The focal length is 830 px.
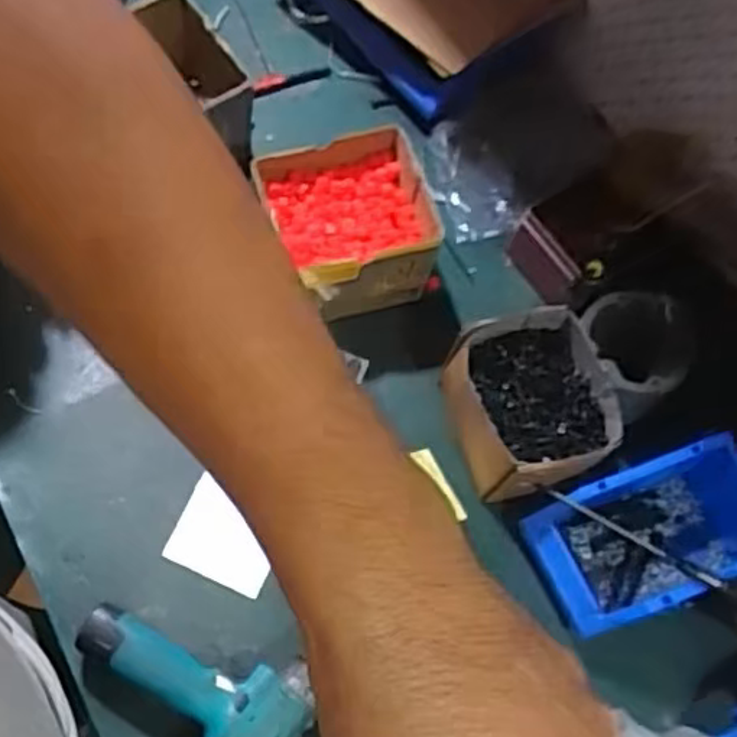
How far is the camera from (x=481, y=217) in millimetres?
931

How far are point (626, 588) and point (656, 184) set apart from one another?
14.47 inches

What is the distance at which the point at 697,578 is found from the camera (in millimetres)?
717

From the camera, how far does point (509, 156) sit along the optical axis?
1.02 metres

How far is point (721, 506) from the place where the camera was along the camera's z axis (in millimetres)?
816

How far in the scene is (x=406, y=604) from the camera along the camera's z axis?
208 millimetres

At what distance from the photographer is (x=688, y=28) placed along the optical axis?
881 mm

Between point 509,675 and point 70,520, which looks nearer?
point 509,675

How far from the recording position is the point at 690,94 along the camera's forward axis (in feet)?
2.98

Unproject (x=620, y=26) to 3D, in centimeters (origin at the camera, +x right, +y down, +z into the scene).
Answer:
(22.8, -31.9, 94.2)

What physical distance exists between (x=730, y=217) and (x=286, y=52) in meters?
0.49

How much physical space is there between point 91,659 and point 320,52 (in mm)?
712

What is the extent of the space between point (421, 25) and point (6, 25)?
0.78 meters

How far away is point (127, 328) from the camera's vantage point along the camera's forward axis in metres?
0.23

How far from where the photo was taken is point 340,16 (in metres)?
0.99

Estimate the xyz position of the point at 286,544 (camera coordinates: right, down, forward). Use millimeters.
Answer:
(-22, 47, 213)

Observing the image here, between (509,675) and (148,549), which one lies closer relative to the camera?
(509,675)

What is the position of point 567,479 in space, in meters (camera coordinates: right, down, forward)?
(0.161, 0.102, 0.750)

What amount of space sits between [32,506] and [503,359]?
1.496 feet

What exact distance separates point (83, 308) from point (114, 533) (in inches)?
21.41
